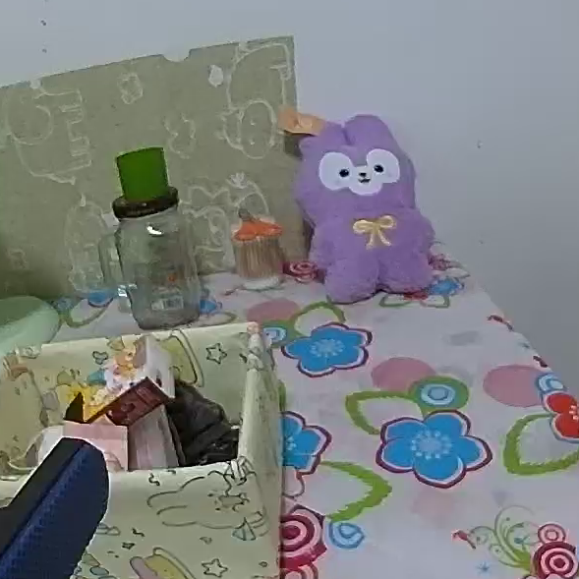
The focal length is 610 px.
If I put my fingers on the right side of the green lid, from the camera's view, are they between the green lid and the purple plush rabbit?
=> yes
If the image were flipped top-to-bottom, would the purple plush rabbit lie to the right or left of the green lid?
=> right
